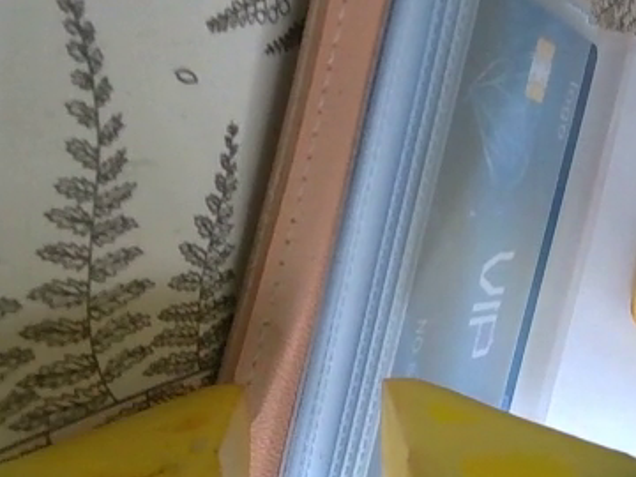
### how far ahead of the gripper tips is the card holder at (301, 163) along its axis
11 mm

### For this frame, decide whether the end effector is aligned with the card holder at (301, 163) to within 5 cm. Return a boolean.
true

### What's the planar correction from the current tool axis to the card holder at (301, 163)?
left: 2 mm; up: 33 mm

